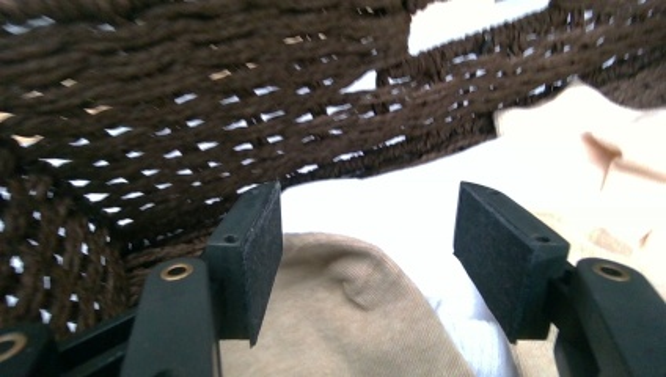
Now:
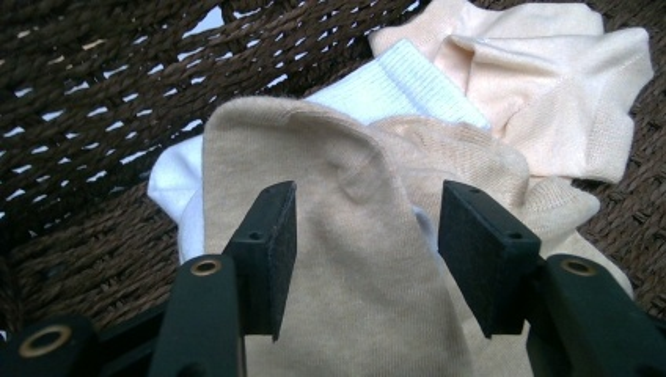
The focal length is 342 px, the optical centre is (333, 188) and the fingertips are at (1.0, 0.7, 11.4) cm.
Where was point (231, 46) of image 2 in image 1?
[376, 107]
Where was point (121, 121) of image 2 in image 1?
[257, 158]
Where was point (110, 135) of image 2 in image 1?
[244, 169]
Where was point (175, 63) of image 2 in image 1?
[323, 115]
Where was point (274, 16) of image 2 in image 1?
[421, 86]
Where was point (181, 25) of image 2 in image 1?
[342, 84]
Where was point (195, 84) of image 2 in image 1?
[332, 135]
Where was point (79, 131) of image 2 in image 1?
[222, 161]
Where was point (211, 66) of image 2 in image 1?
[353, 123]
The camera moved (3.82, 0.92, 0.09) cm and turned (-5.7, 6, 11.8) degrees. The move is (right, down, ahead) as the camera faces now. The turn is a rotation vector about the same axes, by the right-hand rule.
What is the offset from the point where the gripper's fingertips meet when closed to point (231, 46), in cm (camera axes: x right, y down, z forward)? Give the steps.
Same point in image 1: (376, 107)
Lens distortion: small
Corrected for the turn = (376, 107) rotated by (5.7, -6, -11.8) degrees = (320, 67)
Disparity in x = 320 - 231 = 89 px
Pixels from centre = 320 - 333 = -13 px
Depth = (focal length · move right - pixels from centre · move ahead) / disparity = (342 · 3.82 - (-13) · 0.09) / 89 = (1306.44 - (-1.17)) / 89 = 1307.61 / 89 = 14.7 cm
Right of the camera = (x - centre x) · depth / focal length = (231 - 333) · 14.7 / 342 = -4.4 cm
Down from the camera = (y - centre y) · depth / focal length = (46 - 188) · 14.7 / 342 = -6.1 cm
Offset = (right, down, depth) - fingertips = (-4.4, -6.1, 14.7) - (1.0, 0.7, 11.4) = (-5.4, -6.8, 3.3) cm
Between the fingers? no
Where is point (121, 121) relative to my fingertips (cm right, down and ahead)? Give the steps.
Same point in image 1: (257, 158)
Lens distortion: small
Corrected for the turn = (257, 158) rotated by (5.7, -6, -11.8) degrees = (209, 143)
Disparity in x = 209 - 121 = 88 px
Pixels from centre = 209 - 333 = -124 px
Depth = (focal length · move right - pixels from centre · move ahead) / disparity = (342 · 3.82 - (-124) · 0.09) / 88 = (1306.44 - (-11.16)) / 88 = 1317.6 / 88 = 15.0 cm
Right of the camera = (x - centre x) · depth / focal length = (121 - 333) · 15.0 / 342 = -9.3 cm
Down from the camera = (y - centre y) · depth / focal length = (121 - 188) · 15.0 / 342 = -2.9 cm
Offset = (right, down, depth) - fingertips = (-9.3, -2.9, 15.0) - (1.0, 0.7, 11.4) = (-10.3, -3.6, 3.6) cm
Between the fingers? no
